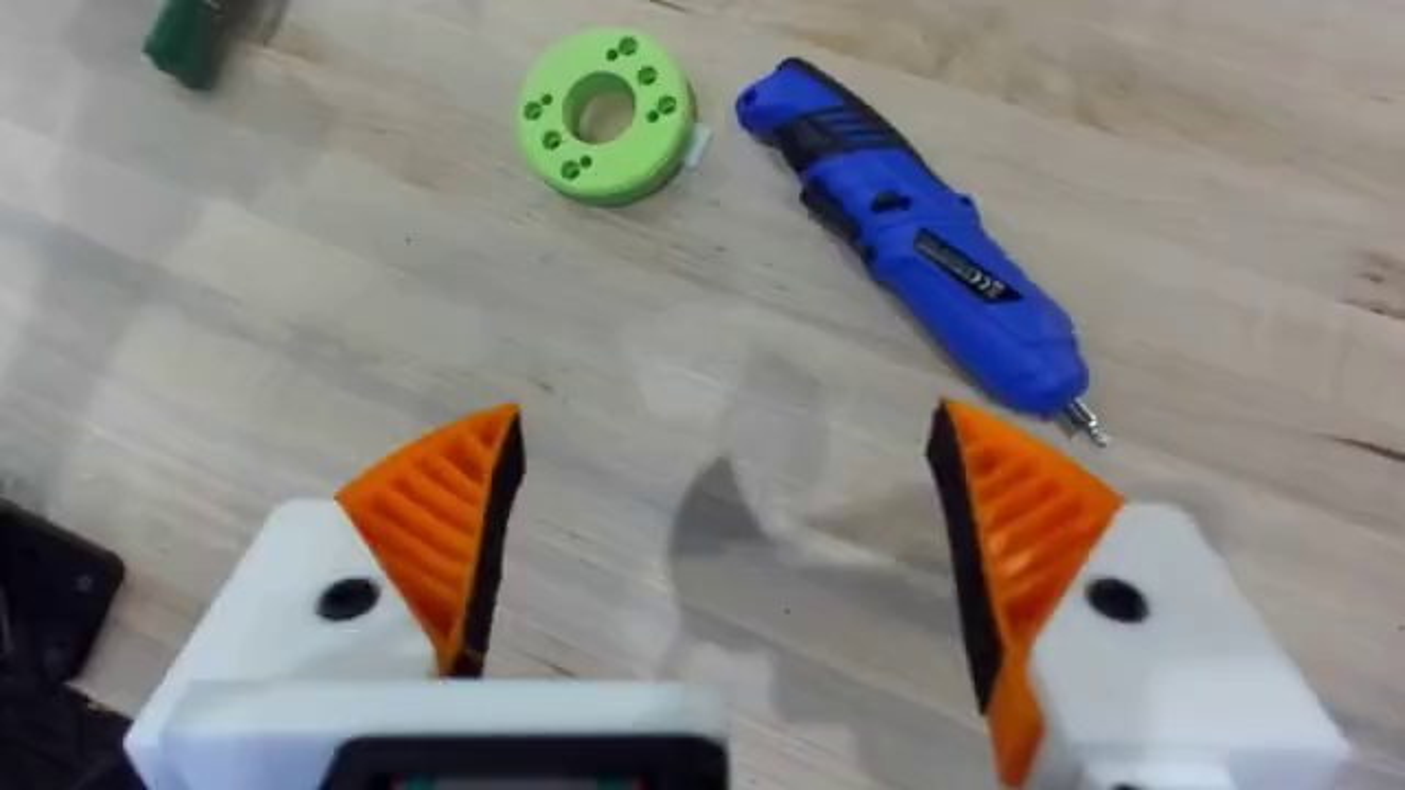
**How far is the screwdriver from me, looking through this camera?**
~0.346 meters

**How far is the disc from me, looking through this camera?**
~0.418 meters

**Measure the width of the screwdriver from the image.**
~0.049 meters

**Please give distance of the screwdriver located at (x=912, y=231) from the disc located at (x=604, y=115).**
~0.176 meters

**Longest visible extent of the screwdriver?**
~0.223 meters

